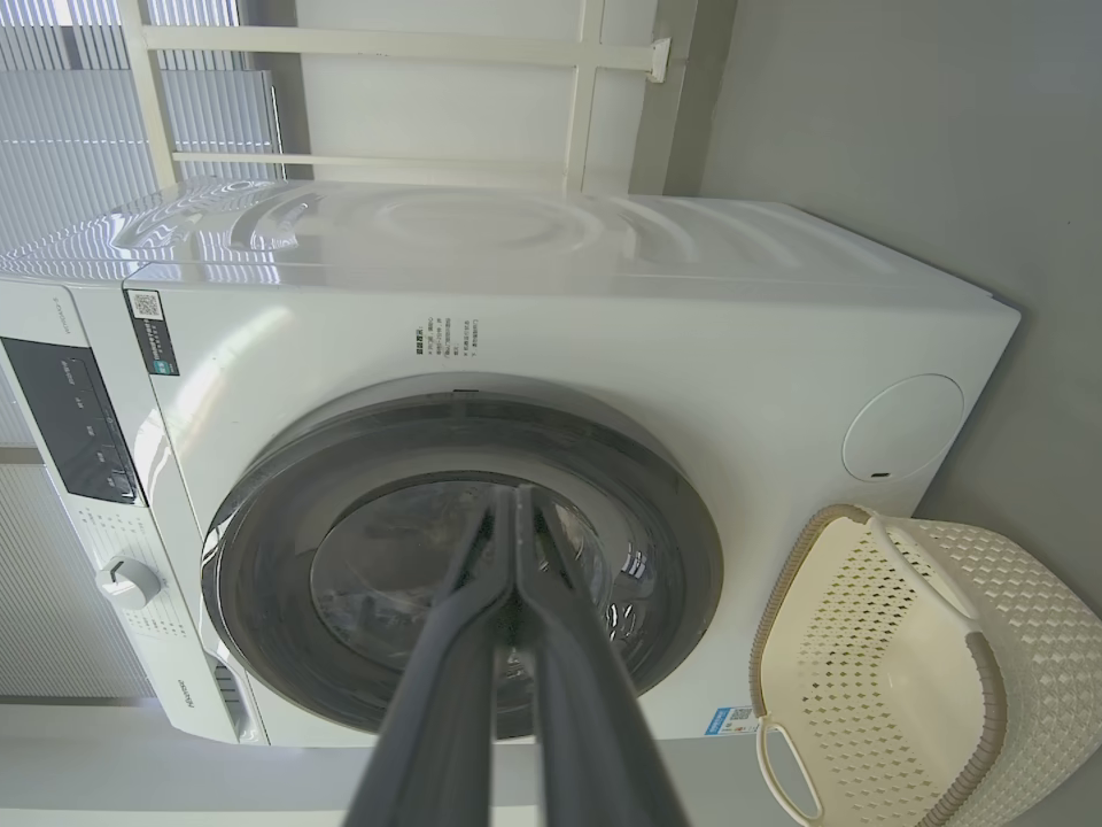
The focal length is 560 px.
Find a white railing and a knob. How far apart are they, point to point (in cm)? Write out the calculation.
White railing: pixel (581, 53), depth: about 100.3 cm
Knob: pixel (126, 581), depth: about 48.5 cm
Gap across the image: about 93.0 cm
Depth gap = 100.3 - 48.5 = 51.8 cm
Distance = sqrt(gap across the image^2 + depth gap^2) = sqrt(93.0^2 + 51.8^2) = 106.5 cm
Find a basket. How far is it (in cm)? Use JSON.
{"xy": [943, 685], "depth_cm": 51.8}
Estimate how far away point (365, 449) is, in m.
0.41
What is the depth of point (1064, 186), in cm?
39.3
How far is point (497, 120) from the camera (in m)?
1.06
